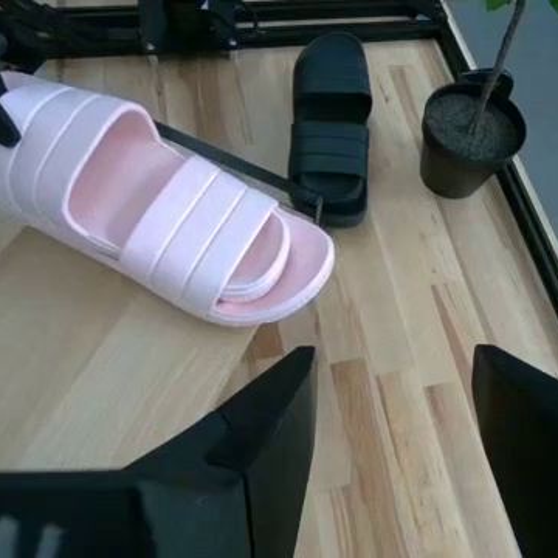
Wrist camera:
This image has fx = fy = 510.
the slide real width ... 9.7 centimeters
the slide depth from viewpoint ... 35.3 centimeters
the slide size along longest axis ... 22.2 centimeters
